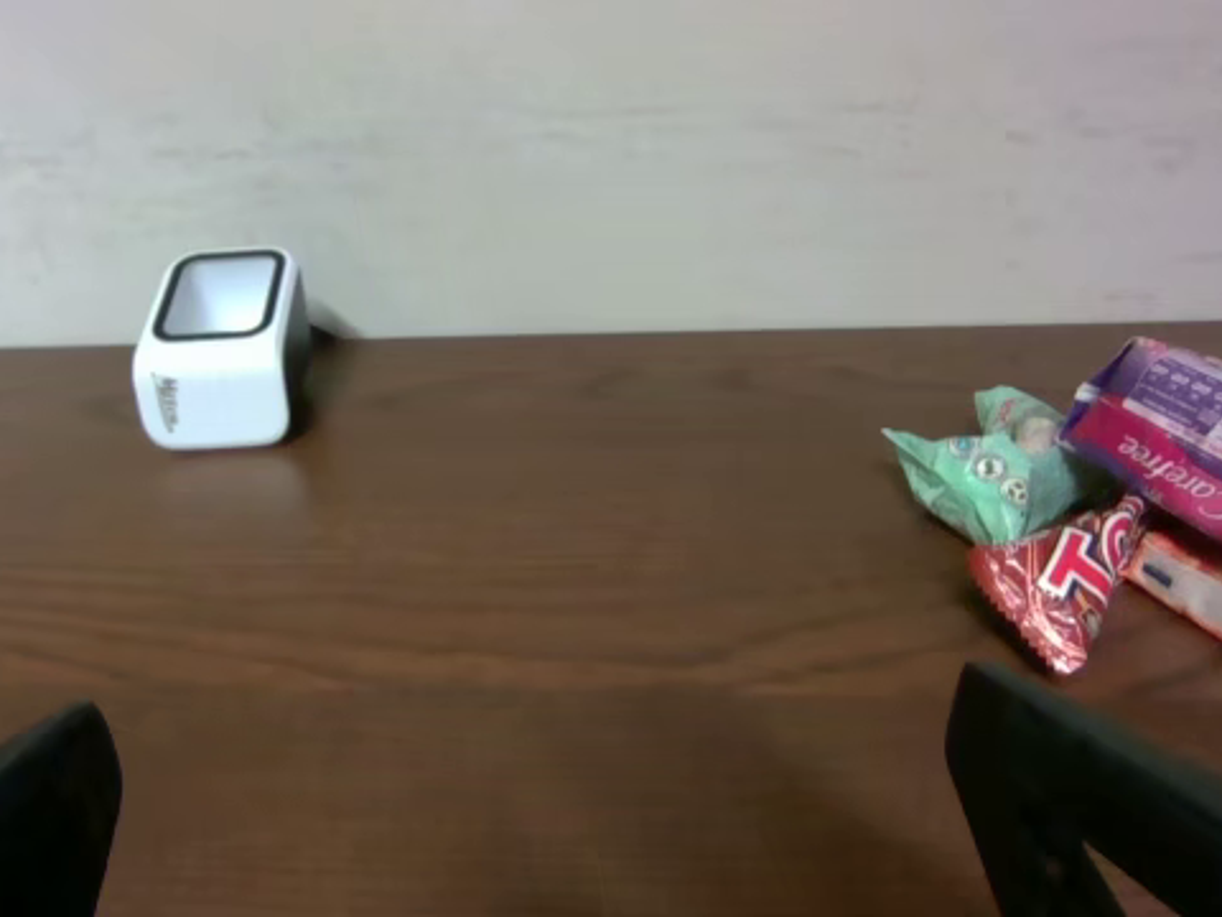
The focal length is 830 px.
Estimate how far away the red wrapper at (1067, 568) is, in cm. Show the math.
Real size ≈ 4.3 cm
Edge pixels: (1053, 527), (1092, 640)
Size in pixels = √((1092 − 1053)² + (640 − 527)²) = 120 px
Depth = focal length × real size / size in pixels = 830 × 4.3 / 120 = 29.7 cm
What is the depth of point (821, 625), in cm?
34.5
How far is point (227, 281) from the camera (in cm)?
51.6
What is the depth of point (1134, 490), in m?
0.339
